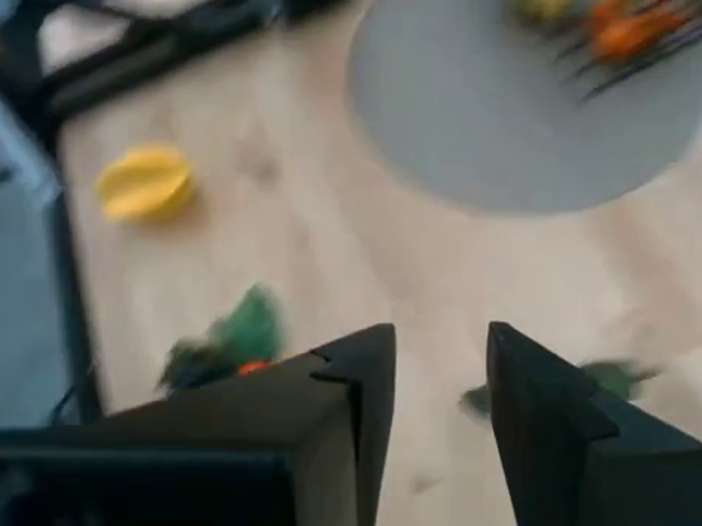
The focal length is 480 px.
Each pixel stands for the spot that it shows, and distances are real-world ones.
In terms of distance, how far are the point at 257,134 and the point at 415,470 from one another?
38.3 cm

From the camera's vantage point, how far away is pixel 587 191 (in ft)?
1.403

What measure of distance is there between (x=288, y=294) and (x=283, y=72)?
27.6 cm

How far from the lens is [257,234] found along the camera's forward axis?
495 mm

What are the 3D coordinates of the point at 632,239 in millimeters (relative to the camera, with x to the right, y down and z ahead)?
(250, -21, 403)

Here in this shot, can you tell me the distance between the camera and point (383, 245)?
1.502ft

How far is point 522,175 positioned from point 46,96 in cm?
59.2

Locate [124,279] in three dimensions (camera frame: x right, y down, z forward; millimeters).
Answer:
(-233, 17, 512)

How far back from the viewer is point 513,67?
0.496 meters

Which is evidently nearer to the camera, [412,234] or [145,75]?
[412,234]

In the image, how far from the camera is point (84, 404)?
1.521 ft

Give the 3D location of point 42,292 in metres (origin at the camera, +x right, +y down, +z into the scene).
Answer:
(-0.361, 0.035, 0.586)

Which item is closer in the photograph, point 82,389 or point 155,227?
point 82,389

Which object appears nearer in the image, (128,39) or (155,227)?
(155,227)

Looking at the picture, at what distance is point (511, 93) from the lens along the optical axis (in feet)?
1.591

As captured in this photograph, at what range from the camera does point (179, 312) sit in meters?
0.482

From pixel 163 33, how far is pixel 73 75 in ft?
0.497

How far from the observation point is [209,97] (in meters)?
0.581

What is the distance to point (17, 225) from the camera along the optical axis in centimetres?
63.4

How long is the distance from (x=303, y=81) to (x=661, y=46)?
384 mm

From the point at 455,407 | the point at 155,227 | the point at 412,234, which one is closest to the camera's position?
the point at 455,407

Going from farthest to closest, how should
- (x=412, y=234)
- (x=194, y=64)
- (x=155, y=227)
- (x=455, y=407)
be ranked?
(x=194, y=64), (x=155, y=227), (x=412, y=234), (x=455, y=407)

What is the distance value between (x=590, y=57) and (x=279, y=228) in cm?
36.8
